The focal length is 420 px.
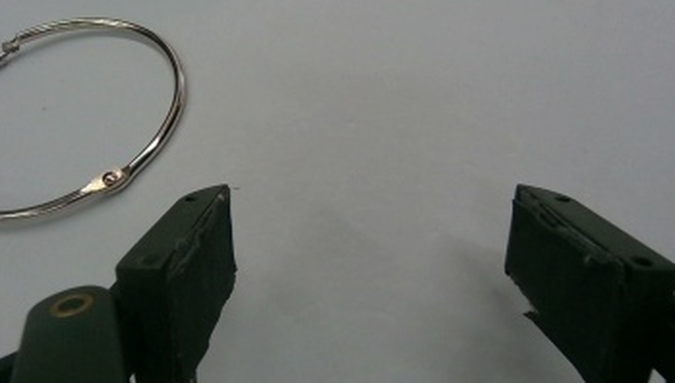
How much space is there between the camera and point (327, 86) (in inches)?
5.91

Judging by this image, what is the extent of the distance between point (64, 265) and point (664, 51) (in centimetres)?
21.5

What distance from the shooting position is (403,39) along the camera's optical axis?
0.160 m

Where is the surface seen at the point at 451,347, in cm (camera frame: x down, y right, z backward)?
(4.0, 2.9, -10.8)

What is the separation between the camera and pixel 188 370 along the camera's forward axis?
0.218 feet

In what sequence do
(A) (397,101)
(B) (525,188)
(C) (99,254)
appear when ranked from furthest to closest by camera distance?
(A) (397,101)
(C) (99,254)
(B) (525,188)

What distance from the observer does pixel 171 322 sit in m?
0.062

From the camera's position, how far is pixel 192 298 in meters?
0.069

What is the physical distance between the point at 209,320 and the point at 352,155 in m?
0.074

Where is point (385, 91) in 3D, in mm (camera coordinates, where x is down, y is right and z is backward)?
(-35, 17, -148)

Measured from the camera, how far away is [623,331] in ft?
0.216

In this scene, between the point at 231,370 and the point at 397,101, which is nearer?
the point at 231,370

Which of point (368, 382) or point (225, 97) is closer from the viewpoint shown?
point (368, 382)

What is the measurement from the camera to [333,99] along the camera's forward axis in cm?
14.7

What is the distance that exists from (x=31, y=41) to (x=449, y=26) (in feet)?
0.549

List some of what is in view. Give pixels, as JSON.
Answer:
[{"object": "large metal key ring", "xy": [70, 117]}]

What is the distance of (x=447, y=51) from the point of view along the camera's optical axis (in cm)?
15.6
